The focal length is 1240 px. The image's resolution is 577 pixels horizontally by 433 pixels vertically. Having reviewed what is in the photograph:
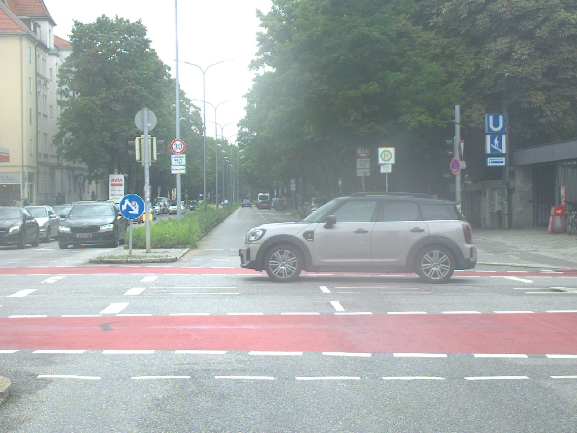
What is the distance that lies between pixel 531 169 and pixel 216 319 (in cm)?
3338

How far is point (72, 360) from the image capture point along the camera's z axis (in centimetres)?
1153

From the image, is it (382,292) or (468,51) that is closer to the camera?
(382,292)

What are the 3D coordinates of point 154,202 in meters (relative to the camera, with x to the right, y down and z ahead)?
(-3.15, -0.31, 29.01)

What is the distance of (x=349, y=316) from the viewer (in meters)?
15.7

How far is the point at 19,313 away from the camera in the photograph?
16.5m

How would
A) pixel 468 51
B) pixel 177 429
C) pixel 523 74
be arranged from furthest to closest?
pixel 468 51
pixel 523 74
pixel 177 429

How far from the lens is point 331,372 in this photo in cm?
1077

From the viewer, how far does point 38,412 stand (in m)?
8.65

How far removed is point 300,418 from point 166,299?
10159 mm

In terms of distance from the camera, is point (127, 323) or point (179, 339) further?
point (127, 323)

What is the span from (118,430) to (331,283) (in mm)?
13686

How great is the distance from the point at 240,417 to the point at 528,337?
5697mm

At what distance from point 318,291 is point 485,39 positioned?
3182 centimetres

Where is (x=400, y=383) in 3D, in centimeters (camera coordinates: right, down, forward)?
(93, 137, 1028)

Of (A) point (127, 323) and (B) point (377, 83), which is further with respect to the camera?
(B) point (377, 83)

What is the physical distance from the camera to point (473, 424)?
848 centimetres

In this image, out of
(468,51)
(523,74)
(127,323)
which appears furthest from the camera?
(468,51)

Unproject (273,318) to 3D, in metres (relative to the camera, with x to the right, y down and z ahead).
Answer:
(-0.19, 1.28, 15.61)

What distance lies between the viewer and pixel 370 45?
45.8 meters

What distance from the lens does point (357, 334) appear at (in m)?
13.9

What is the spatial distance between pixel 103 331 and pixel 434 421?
6.38m

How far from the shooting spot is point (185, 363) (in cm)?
1138
